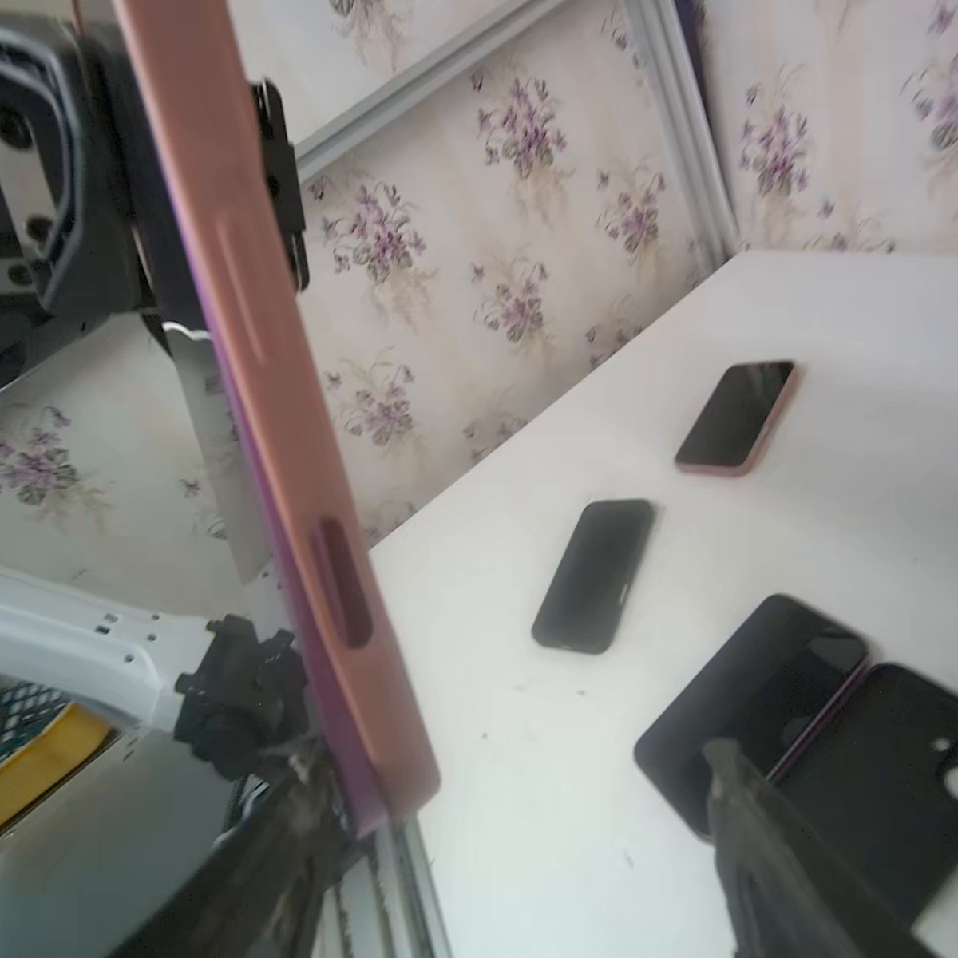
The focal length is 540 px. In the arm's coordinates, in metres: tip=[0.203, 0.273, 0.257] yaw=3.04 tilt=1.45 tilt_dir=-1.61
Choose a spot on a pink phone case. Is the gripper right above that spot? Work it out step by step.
Pink phone case: at (179, 34)
Where the gripper would land: below the image
Offset right in the image ≈ 0.010 m
Offset up in the image ≈ 0.031 m
Image right, in the arm's axes = (cos(yaw), sin(yaw)) = (cos(3.04), sin(3.04)) = (-0.995, 0.101)
Image up, in the arm's axes = (-sin(yaw), cos(yaw)) = (-0.101, -0.995)
Move = offset right × image right + offset up × image up = 0.010 × (-0.995, 0.101) + 0.031 × (-0.101, -0.995) = (-0.013, -0.030) m
Target = tip + move = (0.203, 0.273) + (-0.013, -0.030) = (0.190, 0.243) m
Length of the move = √((-0.013)² + (-0.030)²) = 0.033 m
Lined up (within 0.02 m)? 0.033 ≥ 0.02, so no
